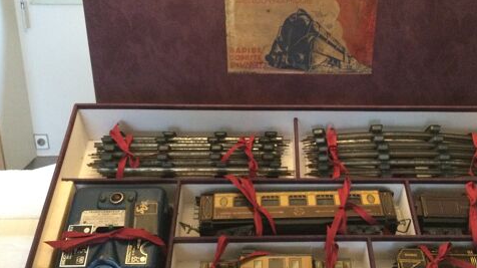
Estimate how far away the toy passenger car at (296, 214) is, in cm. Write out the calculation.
Edge pixels: (197, 213), (395, 210)
Physical size ≈ 32.7 cm
Size in the image = √((395 - 197)² + (213 - 210)²) = 198 px
Focal length ≈ 540 px
Depth = focal length · physical size / size in the image = 540 · 32.7 / 198 = 89.2 cm
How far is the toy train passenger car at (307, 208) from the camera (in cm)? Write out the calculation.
Edge pixels: (178, 221), (410, 221)
Physical size ≈ 35.5 cm
Size in the image = 410 - 178 = 232 px
Depth = focal length · physical size / size in the image = 540 · 35.5 / 232 = 82.6 cm
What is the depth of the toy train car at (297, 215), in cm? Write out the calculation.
Edge pixels: (198, 215), (396, 211)
Physical size ≈ 32.8 cm
Size in the image = √((396 - 198)² + (215 - 211)²) = 198 px
Depth = focal length · physical size / size in the image = 540 · 32.8 / 198 = 89.5 cm
